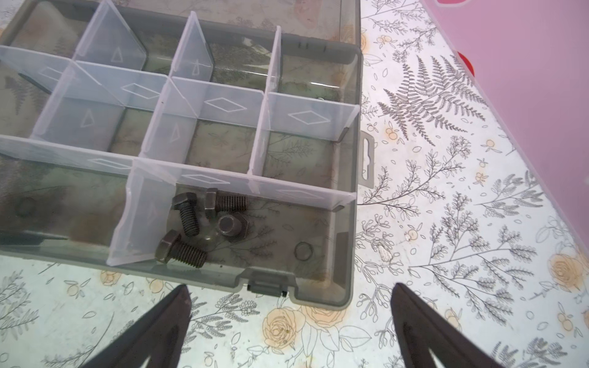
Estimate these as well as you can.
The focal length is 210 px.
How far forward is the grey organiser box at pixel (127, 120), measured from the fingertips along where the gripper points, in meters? 0.145 meters
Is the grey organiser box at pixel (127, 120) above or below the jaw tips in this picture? Above
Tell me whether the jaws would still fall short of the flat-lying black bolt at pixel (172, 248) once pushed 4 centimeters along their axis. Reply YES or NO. YES
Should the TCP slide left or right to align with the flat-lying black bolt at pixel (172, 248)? Left
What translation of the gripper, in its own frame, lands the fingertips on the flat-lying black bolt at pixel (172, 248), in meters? Left: 0.091 meters / down: 0.026 meters / forward: 0.056 meters
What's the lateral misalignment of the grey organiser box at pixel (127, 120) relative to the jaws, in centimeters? Left: 16.5 centimeters
